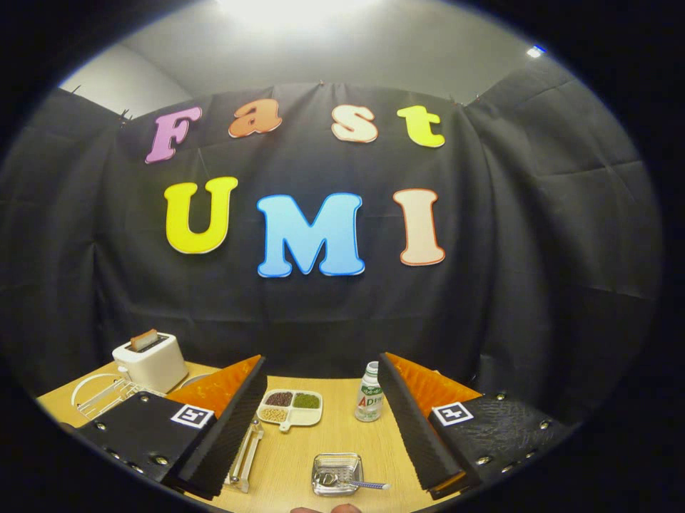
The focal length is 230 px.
Q: Estimate how far the divided snack dish seen at x=291, y=408 lies from the point at x=290, y=95 in the physical scene. Roughly is fine.
A: 126 cm.
Q: What's the depth to the small bottle seen at x=369, y=392? Roughly is fine.
A: 39 cm.
Q: Could you figure out which of the divided snack dish seen at x=291, y=408 and the point at x=340, y=270 is farther away?
A: The point at x=340, y=270.
Q: What distance separates the small bottle seen at x=369, y=392 from the point at x=340, y=270? Roughly is fine.
A: 44 cm.
Q: What is the distance between the point at x=362, y=308 and the point at x=417, y=261, measured point to point? Roughly is fine.
A: 25 cm.
Q: What is the depth value of the point at x=153, y=199? Roughly is fine.
A: 66 cm.
Q: What's the distance to the point at x=362, y=308 from the camera position? Roughly is fine.
A: 74 cm.
Q: What depth would a depth sensor at the camera report for the point at x=290, y=95? Roughly is fine.
A: 74 cm.
